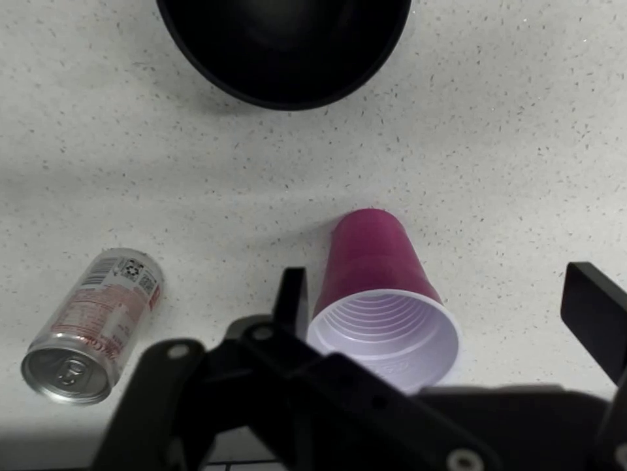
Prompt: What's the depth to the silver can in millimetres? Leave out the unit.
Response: 304

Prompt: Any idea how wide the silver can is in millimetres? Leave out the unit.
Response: 53

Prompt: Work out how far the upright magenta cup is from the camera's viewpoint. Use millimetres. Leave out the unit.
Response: 281

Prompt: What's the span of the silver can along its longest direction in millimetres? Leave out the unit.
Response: 113

